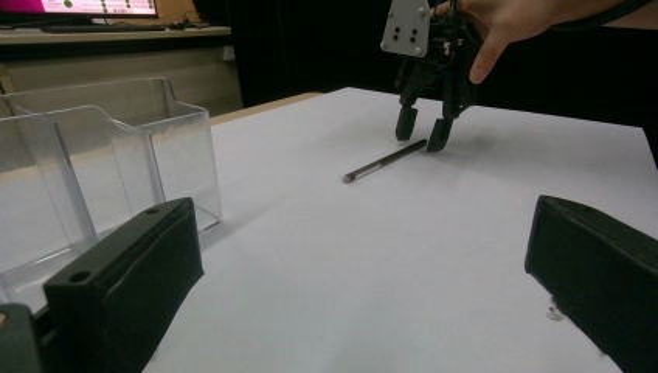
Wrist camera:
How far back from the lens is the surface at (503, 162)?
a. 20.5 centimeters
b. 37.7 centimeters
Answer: b
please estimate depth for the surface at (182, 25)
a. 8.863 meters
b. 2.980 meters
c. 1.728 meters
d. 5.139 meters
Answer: c
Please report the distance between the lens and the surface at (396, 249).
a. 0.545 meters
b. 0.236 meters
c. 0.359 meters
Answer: b
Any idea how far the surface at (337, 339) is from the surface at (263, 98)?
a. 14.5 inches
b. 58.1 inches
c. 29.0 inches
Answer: b
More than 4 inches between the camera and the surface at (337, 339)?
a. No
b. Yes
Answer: b
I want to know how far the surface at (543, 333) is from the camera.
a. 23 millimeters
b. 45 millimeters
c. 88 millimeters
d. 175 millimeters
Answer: d
